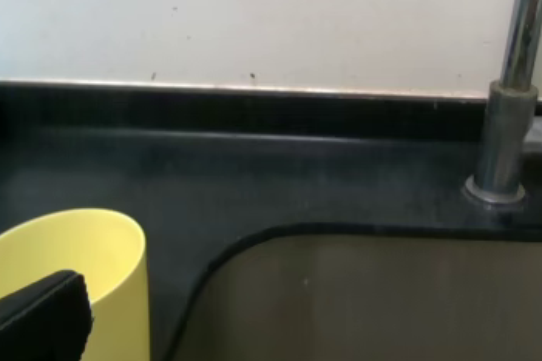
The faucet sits 33 centimeters from the gripper's fingertips.
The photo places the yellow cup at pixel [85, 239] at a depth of 27 centimeters.
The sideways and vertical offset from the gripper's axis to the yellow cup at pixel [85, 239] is 13 centimeters to the left and 10 centimeters down.
